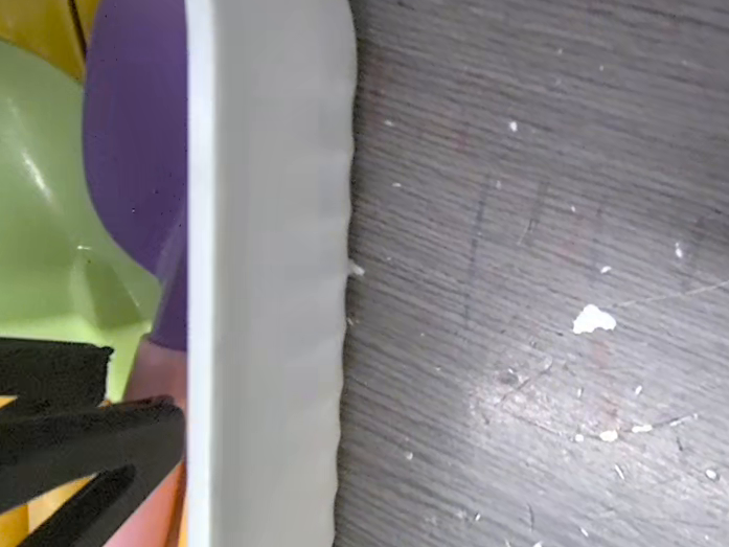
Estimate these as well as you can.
less depth (the spot at [110, 236] vs the spot at [630, 402]): The spot at [630, 402]
camera depth of the spot at [133, 428]: 0.178 metres
the spot at [112, 5] depth from viewpoint: 0.186 metres
the spot at [557, 449] camera distance: 0.181 metres
the spot at [322, 422] distance from lens: 0.191 metres
